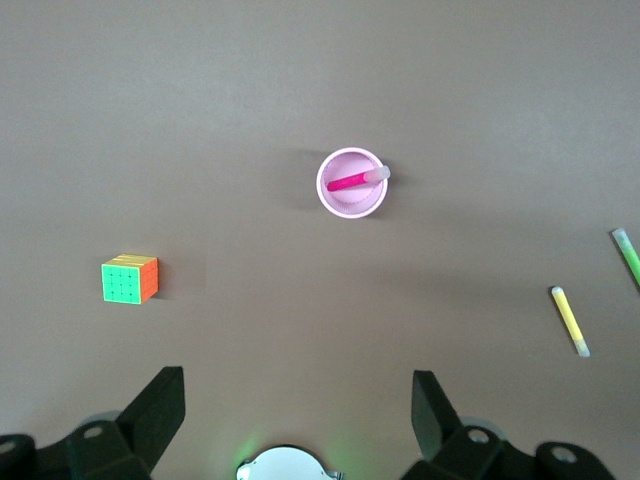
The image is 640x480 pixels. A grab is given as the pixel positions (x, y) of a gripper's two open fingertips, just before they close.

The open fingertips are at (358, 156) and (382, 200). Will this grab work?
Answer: No

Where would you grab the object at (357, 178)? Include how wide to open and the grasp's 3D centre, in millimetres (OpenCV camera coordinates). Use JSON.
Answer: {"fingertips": [[339, 175], [403, 180]], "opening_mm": 85, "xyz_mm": [64, -87, 511]}

